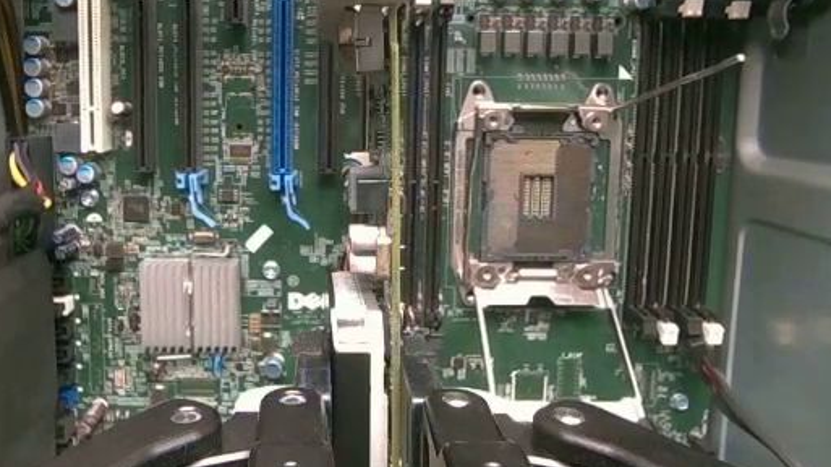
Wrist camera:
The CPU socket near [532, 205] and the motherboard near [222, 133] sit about 14.4 centimetres from each other.
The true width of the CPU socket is 7.6 centimetres.
